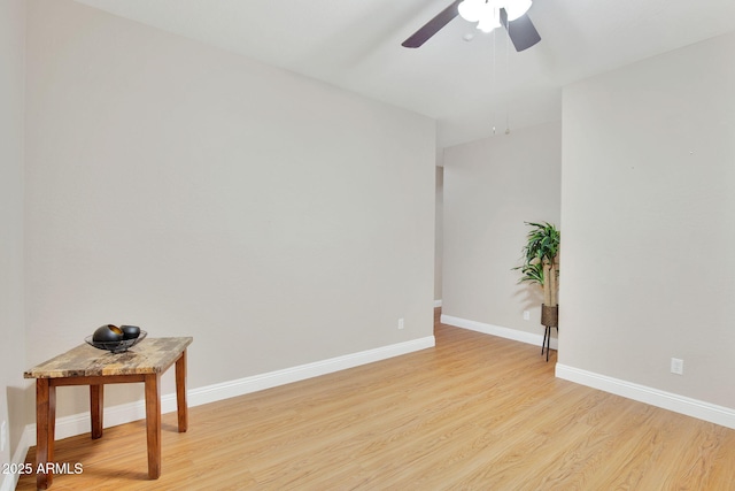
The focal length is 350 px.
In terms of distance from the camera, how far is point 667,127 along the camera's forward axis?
2.75m

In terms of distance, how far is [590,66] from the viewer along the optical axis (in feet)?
9.68

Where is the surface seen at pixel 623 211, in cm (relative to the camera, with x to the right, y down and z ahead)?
(220, -30, 298)

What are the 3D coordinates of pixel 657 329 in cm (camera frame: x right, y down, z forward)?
(234, 68, 281)

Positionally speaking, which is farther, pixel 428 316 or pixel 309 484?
pixel 428 316

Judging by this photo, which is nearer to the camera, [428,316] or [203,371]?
[203,371]

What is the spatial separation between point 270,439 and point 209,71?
272 centimetres

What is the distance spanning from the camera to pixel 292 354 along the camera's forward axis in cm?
319

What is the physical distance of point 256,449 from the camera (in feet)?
7.01

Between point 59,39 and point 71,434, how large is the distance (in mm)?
2501

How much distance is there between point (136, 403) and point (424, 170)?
354 cm

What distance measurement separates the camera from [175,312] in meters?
2.59

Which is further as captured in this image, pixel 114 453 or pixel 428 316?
pixel 428 316

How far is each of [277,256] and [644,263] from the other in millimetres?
3098

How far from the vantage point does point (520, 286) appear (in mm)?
4574

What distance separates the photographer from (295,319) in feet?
10.5

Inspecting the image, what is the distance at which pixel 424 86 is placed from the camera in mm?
3383

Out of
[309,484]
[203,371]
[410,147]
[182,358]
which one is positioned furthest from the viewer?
[410,147]

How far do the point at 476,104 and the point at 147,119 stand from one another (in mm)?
3117

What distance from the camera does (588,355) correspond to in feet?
10.5

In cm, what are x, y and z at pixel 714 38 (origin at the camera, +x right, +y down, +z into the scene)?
(252, -150, 252)

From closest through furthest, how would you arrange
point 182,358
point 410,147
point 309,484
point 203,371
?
1. point 309,484
2. point 182,358
3. point 203,371
4. point 410,147

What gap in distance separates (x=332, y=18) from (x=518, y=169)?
3269 millimetres
